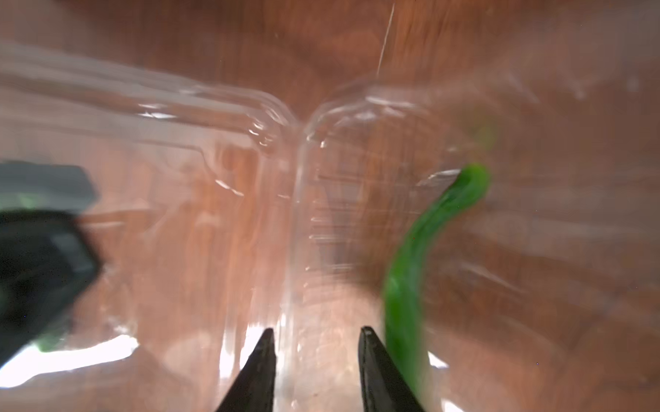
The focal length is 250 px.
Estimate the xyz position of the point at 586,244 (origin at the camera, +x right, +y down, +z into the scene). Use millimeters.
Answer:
(94, 13, 93)

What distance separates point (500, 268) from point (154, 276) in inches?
7.64

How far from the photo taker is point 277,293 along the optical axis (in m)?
0.133

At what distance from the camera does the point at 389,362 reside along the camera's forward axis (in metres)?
0.076

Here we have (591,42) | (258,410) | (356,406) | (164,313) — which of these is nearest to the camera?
(258,410)

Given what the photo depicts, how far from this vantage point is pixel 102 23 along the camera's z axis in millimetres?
160

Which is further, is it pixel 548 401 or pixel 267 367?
pixel 548 401

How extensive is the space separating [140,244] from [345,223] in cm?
14.1

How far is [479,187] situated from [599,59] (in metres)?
0.055

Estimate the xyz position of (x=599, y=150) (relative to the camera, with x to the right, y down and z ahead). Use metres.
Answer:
(0.096, -0.018, 0.090)

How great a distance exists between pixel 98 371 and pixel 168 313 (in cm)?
9.2

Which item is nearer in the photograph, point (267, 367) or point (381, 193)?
point (267, 367)

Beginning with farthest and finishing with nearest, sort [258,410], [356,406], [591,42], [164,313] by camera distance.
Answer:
[164,313], [356,406], [591,42], [258,410]

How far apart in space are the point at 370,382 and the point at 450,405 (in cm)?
5.8

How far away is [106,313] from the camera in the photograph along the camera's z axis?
176 millimetres

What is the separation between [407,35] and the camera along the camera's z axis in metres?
0.106

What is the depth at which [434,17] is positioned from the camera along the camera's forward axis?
103 mm

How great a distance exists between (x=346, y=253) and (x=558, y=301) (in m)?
0.084

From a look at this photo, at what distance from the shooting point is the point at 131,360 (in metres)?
0.172

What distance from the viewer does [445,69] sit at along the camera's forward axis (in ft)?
0.338

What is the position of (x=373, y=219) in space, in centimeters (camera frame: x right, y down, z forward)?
(2.0, 0.6, 11.6)

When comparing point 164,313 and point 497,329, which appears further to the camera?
point 164,313

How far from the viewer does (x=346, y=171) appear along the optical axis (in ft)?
0.387
